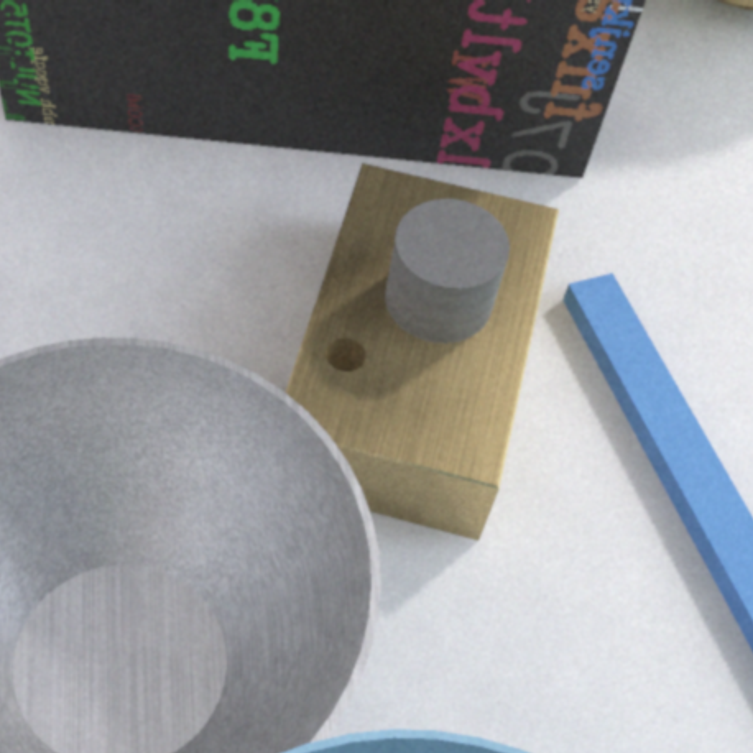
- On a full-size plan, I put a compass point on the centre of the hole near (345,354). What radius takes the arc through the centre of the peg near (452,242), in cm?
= 2.5
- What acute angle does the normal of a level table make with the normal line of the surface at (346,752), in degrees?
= 88
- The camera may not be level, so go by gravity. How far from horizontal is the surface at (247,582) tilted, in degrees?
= 52
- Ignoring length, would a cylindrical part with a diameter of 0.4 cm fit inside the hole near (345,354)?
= yes
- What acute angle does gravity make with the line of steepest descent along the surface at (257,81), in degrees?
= 0
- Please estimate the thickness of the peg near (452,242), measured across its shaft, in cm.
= 2.3
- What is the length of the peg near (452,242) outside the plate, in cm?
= 1.9
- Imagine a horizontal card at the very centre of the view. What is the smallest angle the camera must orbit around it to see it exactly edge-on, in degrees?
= 56
